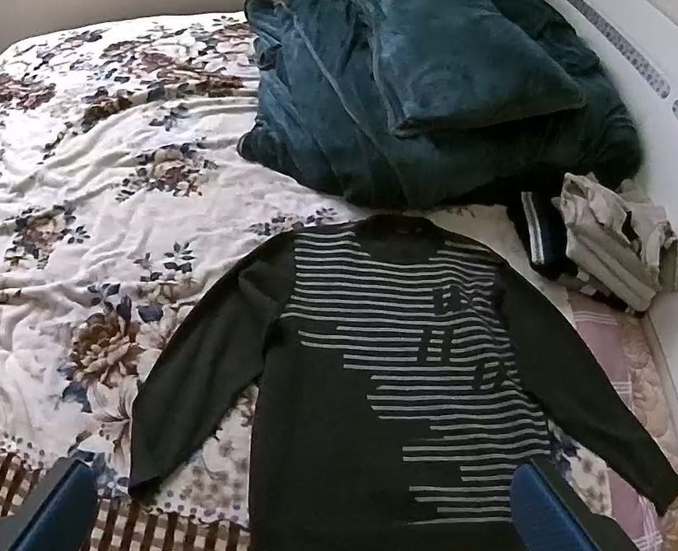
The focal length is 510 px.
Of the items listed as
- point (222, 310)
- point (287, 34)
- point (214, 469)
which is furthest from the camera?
point (287, 34)

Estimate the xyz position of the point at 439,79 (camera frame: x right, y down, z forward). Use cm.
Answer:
(20.6, -39.6, 95.3)

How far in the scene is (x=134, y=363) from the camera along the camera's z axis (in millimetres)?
761

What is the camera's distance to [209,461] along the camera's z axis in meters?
0.675

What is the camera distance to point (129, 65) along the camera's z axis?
51.88 inches

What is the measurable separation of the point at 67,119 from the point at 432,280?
1.010m

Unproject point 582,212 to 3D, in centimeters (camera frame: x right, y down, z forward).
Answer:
(46.2, -12.3, 87.4)

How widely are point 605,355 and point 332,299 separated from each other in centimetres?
54.0

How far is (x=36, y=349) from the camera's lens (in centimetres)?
75.2

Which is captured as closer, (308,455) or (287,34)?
(308,455)

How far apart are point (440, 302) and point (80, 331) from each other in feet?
2.089

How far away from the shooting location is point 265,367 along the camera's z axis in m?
0.778

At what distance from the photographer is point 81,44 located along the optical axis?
4.659 feet

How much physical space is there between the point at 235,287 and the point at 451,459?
46.4 centimetres

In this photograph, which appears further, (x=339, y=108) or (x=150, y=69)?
(x=150, y=69)

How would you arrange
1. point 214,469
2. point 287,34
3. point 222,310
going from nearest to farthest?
point 214,469 → point 222,310 → point 287,34

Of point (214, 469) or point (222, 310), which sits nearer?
point (214, 469)

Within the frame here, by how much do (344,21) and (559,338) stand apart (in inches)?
36.28

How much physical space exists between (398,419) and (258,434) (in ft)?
0.700

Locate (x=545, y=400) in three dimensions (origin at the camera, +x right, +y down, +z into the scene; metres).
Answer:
(0.350, 0.204, 0.780)

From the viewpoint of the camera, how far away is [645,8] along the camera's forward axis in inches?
38.16

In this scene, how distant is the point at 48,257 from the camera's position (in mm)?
873

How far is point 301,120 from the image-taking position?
3.505 feet
